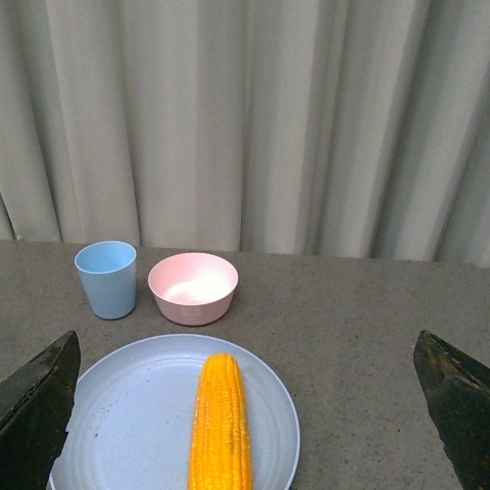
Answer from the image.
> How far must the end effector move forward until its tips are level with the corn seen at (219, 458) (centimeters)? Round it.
12 cm
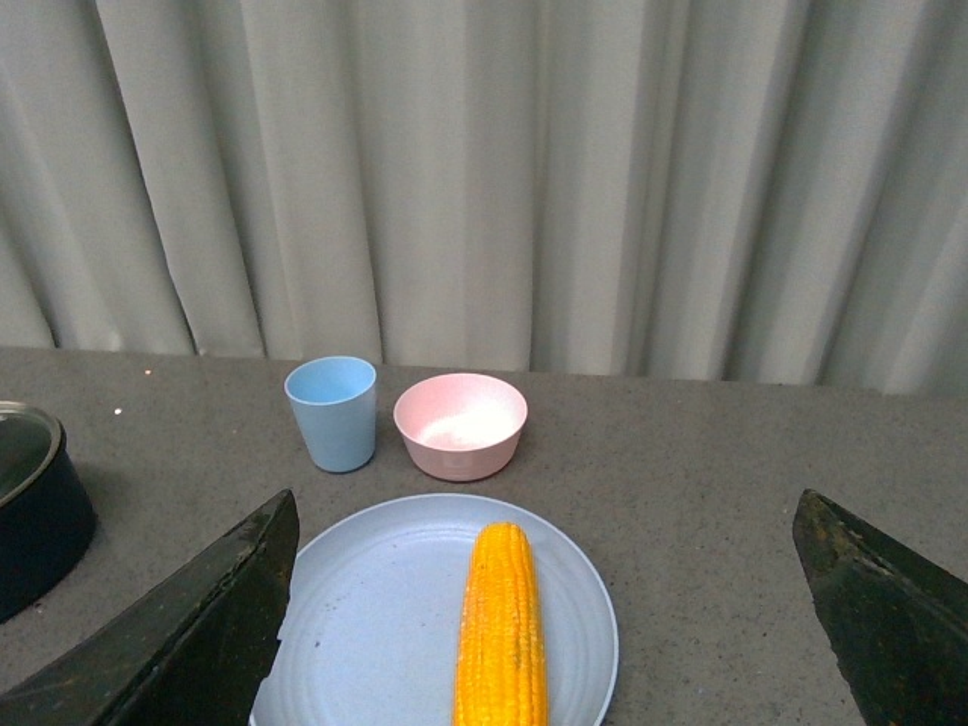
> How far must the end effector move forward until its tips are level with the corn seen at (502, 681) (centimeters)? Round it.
12 cm
